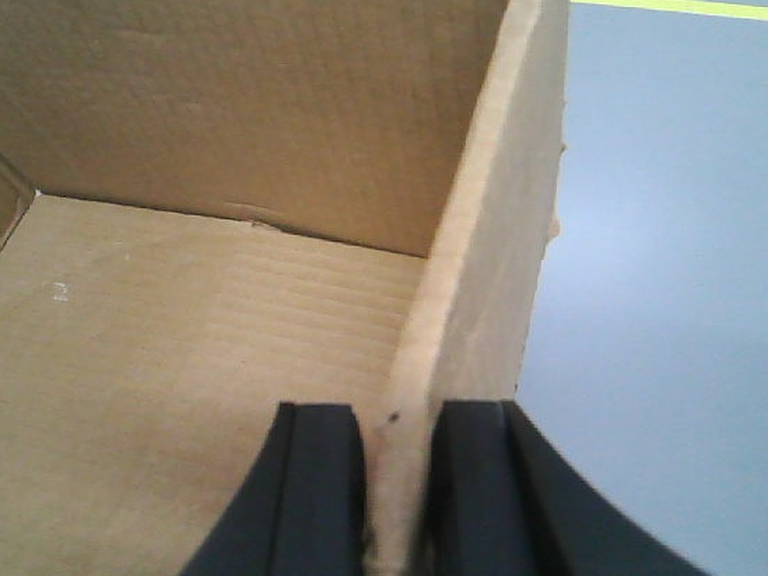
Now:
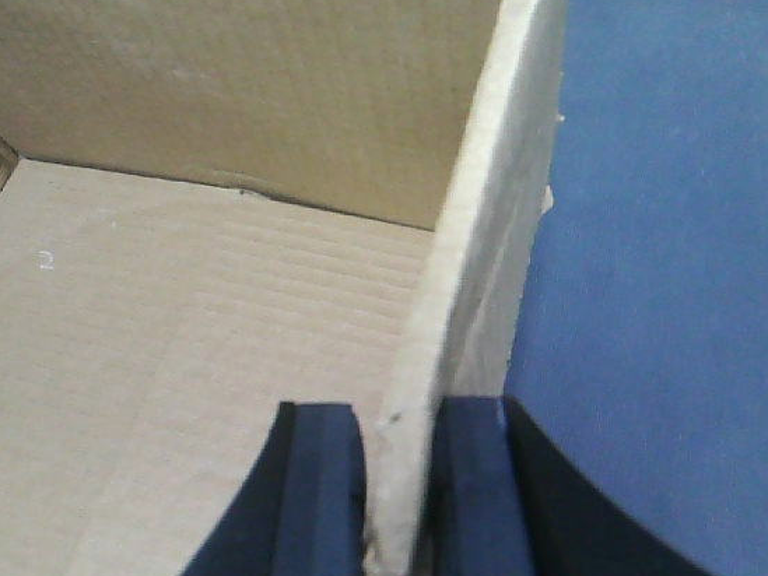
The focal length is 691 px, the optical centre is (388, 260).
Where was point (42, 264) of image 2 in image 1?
[56, 296]
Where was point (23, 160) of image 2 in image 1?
[39, 194]
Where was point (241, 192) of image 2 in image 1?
[253, 224]
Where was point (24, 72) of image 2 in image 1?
[44, 104]
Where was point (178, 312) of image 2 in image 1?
[185, 344]
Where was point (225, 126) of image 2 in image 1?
[238, 159]
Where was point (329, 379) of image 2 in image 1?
hidden
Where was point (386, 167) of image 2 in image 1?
[397, 201]
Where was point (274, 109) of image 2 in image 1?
[286, 142]
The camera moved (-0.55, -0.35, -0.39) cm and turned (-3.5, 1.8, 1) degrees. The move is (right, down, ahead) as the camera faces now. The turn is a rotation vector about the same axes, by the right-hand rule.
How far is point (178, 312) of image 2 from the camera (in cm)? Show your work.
Same point in image 1: (185, 344)
Lens distortion: small
Corrected for the turn = (185, 344) rotated by (3.5, -1.8, -1) degrees = (164, 306)
Shift in x = 164 − 178 = -14 px
Pixels from centre = 164 − 388 = -224 px
Depth = (focal length × move right − pixels from centre × move ahead) / shift = (691 × (-0.55) − (-224) × (-0.39)) / (-14) = (-380.05 − 87.36) / (-14) = -467.41 / (-14) = 33.4 cm
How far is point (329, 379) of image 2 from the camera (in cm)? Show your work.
Same point in image 1: hidden, so can't triangulate
Depth ≈ 29.7 cm
